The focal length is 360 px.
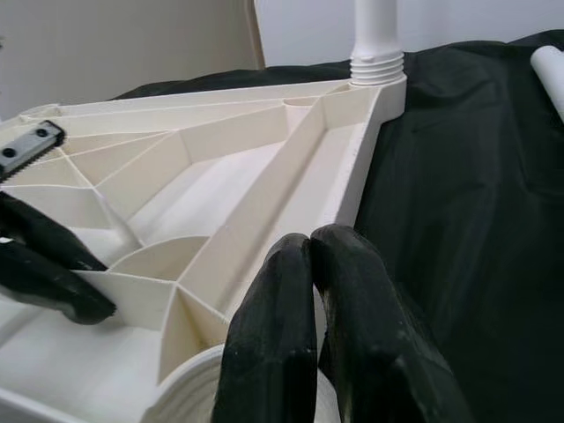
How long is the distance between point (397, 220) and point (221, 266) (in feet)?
0.393

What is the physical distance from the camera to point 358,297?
0.213 ft

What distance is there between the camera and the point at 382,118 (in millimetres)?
355

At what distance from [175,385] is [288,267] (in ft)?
0.239

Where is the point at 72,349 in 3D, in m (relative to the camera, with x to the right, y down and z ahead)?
(-0.105, 0.072, 0.179)

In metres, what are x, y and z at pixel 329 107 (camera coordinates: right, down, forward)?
(0.046, -0.095, 0.346)

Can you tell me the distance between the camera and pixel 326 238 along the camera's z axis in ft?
0.285

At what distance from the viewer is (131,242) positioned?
0.817ft

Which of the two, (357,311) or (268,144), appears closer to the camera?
(357,311)

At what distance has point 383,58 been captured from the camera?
33.7cm

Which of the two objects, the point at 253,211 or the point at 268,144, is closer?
the point at 253,211

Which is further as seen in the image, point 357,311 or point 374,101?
point 374,101

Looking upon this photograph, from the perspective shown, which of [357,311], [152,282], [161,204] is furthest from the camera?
[161,204]

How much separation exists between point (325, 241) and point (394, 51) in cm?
31.2

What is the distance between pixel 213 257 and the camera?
180mm

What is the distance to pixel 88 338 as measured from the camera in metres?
0.182

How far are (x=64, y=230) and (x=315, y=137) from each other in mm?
212

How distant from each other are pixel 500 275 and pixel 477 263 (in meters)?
0.012

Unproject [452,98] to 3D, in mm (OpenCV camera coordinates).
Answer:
(186, -117, 388)

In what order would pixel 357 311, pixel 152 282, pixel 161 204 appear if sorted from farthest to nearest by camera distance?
pixel 161 204
pixel 152 282
pixel 357 311

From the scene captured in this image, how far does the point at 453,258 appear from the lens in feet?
0.642

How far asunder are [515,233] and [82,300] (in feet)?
0.759

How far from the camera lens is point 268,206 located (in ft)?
0.773
